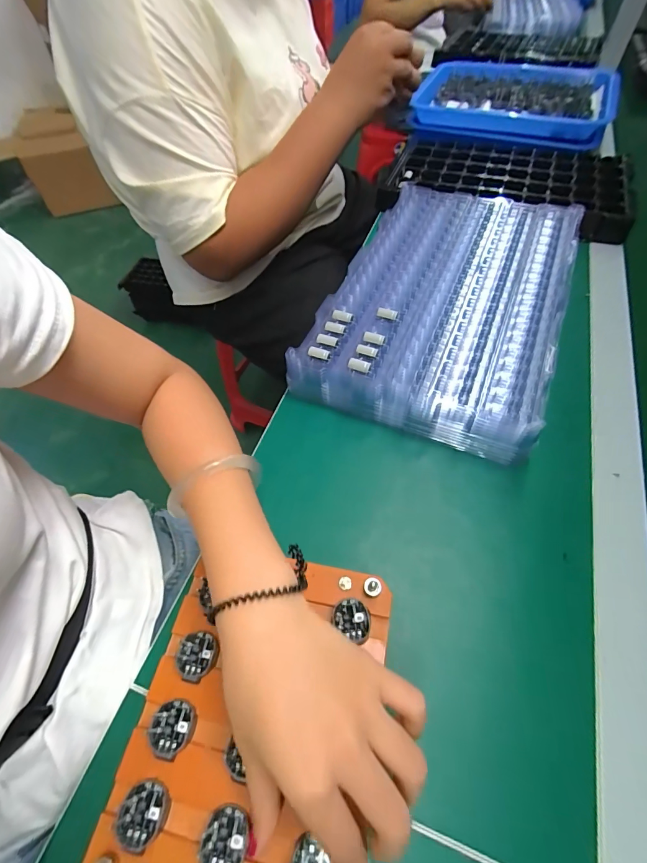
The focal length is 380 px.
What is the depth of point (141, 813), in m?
0.215
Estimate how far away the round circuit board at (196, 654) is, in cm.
26.1
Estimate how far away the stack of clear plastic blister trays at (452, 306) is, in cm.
44.2
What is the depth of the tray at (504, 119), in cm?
70.1
